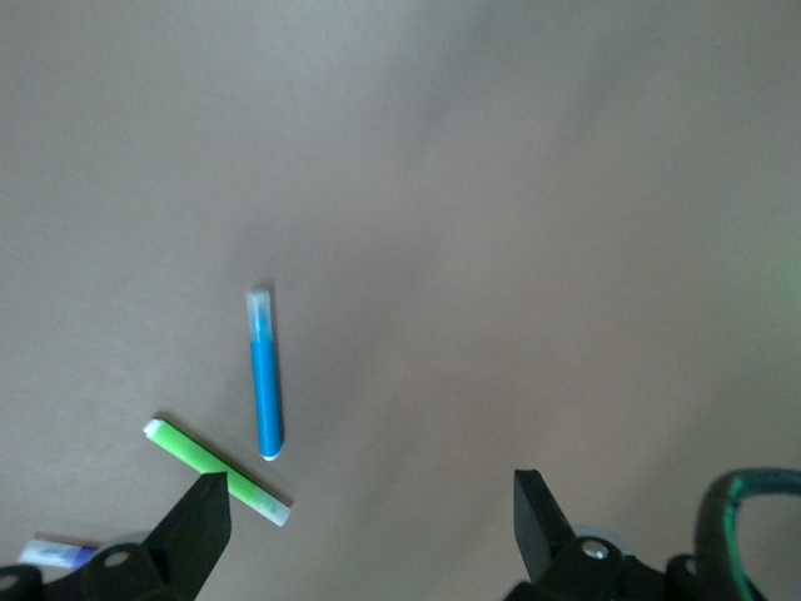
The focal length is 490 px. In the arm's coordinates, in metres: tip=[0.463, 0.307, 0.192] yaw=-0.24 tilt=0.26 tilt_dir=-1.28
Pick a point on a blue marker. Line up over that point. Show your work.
Blue marker: pixel (265, 374)
Spot straight below the gripper: (348, 297)
Gap right in the picture: about -0.062 m
Gap up in the picture: about -0.050 m
Picture right, in the arm's axes = (cos(yaw), sin(yaw)) = (cos(-0.24), sin(-0.24)) = (0.971, -0.238)
Picture up, in the arm's axes = (-sin(yaw), cos(yaw)) = (0.238, 0.971)
Move = gap right * picture right + gap up * picture up = -0.062 * (0.971, -0.238) + (-0.050) * (0.238, 0.971) = (-0.072, -0.034) m
Goal = tip + move = (0.463, 0.307) + (-0.072, -0.034) = (0.391, 0.273) m
Distance to move = sqrt((-0.072)^2 + (-0.034)^2) = 0.080 m
Lined up before the move (within 0.02 m)? 0.080 >= 0.02, so no
